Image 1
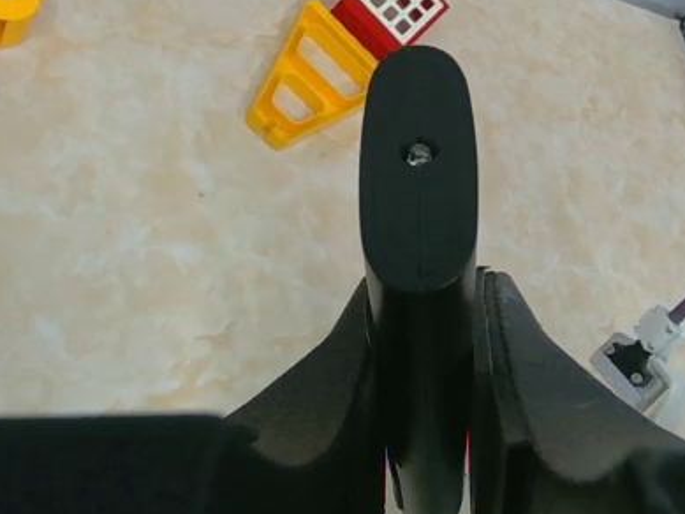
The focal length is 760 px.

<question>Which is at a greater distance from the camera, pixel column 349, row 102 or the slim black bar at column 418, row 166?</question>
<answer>pixel column 349, row 102</answer>
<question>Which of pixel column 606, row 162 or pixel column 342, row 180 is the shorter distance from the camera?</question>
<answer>pixel column 342, row 180</answer>
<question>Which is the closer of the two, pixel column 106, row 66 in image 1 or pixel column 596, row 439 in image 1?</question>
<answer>pixel column 596, row 439 in image 1</answer>
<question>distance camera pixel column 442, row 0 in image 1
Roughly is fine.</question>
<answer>64 cm</answer>
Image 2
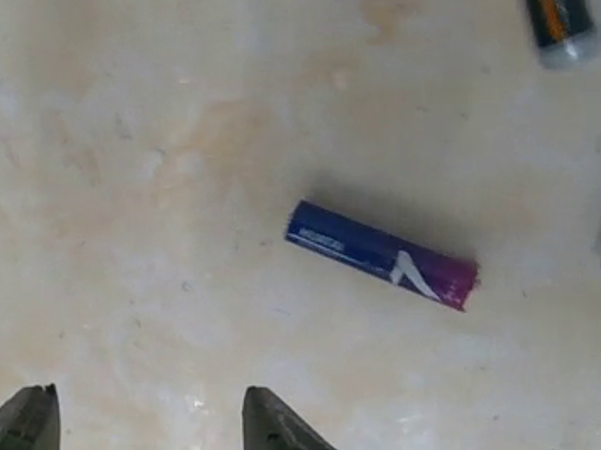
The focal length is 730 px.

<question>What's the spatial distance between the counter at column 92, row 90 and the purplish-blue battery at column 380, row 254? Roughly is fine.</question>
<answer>8 cm</answer>
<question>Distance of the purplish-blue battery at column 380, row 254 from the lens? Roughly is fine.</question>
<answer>17 cm</answer>
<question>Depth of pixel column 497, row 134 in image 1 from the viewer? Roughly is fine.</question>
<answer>66 cm</answer>
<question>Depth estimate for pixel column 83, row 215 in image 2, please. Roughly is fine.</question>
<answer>20 cm</answer>
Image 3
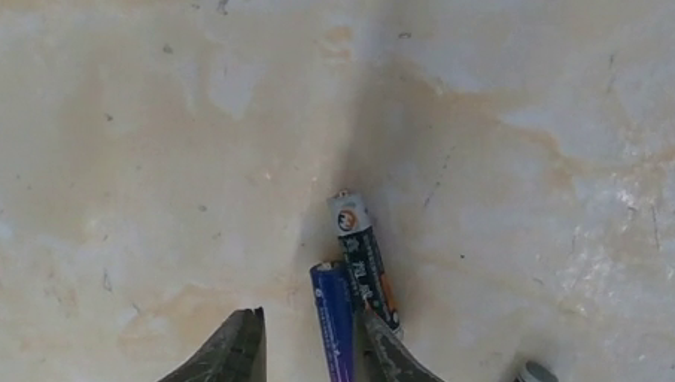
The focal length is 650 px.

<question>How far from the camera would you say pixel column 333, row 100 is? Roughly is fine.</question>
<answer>17 cm</answer>
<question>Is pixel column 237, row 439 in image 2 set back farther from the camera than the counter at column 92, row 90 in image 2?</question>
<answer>yep</answer>
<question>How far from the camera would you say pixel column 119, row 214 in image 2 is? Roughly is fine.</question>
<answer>20 cm</answer>
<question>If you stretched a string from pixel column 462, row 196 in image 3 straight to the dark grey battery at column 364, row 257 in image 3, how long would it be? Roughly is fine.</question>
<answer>3 cm</answer>
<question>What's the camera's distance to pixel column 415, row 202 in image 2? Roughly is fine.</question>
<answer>17 cm</answer>
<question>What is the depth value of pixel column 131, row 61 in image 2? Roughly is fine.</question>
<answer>18 cm</answer>
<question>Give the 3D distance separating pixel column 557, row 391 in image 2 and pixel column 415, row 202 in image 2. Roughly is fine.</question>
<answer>6 cm</answer>
